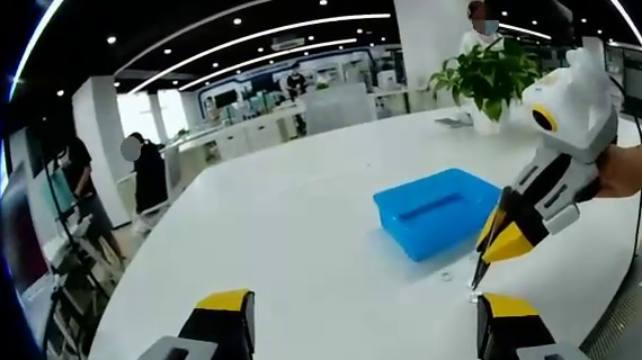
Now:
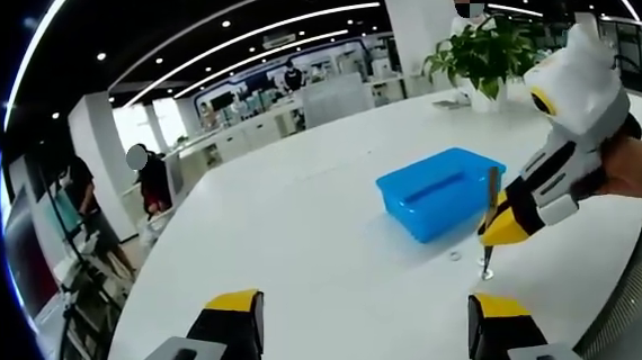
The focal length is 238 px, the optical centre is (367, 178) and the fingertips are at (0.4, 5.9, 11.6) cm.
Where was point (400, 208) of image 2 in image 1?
[395, 225]
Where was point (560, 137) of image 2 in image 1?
[551, 150]
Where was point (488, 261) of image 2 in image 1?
[477, 284]
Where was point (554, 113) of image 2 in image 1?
[555, 128]
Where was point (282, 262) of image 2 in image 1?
[275, 265]
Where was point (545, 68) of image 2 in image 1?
[548, 86]
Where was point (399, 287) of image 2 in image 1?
[390, 302]
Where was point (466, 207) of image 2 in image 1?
[460, 229]
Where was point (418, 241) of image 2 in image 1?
[411, 259]
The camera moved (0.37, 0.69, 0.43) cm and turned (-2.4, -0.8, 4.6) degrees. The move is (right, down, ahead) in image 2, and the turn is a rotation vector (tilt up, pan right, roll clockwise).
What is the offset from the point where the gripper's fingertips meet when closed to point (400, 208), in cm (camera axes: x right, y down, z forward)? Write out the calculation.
Match in image 1: (395, 225)
Lens distortion: small
With the camera's turn undone = (395, 225) rotated by (2.4, 0.8, -4.6) degrees = (401, 212)
Disparity in y = 212 − 208 = 4 px, too small to triangulate
Depth ≈ 30.4 cm
Right of the camera = (x − centre x) × depth ÷ focal length = (400 − 367) × 30.4 ÷ 238 = 4.2 cm
Down from the camera = (y − centre y) × depth ÷ focal length = (208 − 178) × 30.4 ÷ 238 = 3.8 cm
Offset = (right, down, depth) − fingertips = (4.2, 3.8, 30.4) − (0.4, 5.9, 11.6) = (3.8, -2.1, 18.8) cm
Between the fingers? no
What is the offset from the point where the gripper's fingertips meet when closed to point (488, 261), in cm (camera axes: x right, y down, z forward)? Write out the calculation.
Match in image 1: (477, 284)
Lens distortion: too large to triangulate
Depth ≈ 22.0 cm
Right of the camera ≈ 12.8 cm
Down from the camera ≈ 8.8 cm
Offset = (right, down, depth) − fingertips = (12.8, 8.8, 22.0) − (0.4, 5.9, 11.6) = (12.4, 2.9, 10.4) cm
Between the fingers? no
